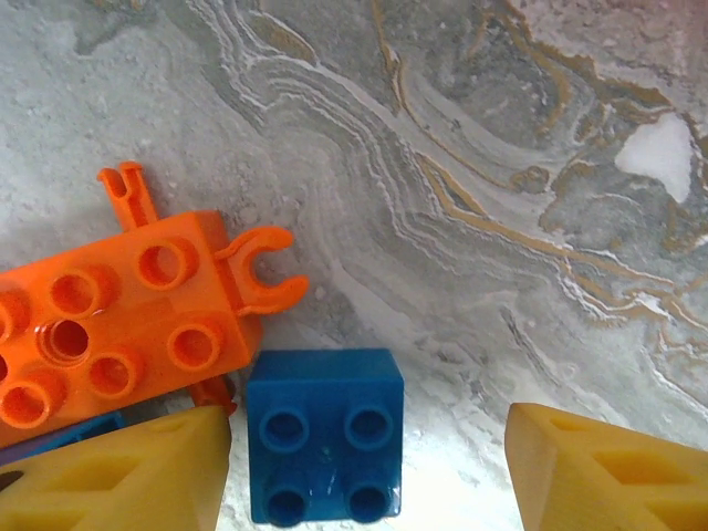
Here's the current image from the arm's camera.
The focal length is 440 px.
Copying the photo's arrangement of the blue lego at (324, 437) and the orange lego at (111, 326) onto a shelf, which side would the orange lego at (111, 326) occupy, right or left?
Left
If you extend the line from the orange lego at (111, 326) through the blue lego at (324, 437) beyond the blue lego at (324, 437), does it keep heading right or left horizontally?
Right
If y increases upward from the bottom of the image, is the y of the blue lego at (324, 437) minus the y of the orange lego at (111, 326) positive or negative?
Negative
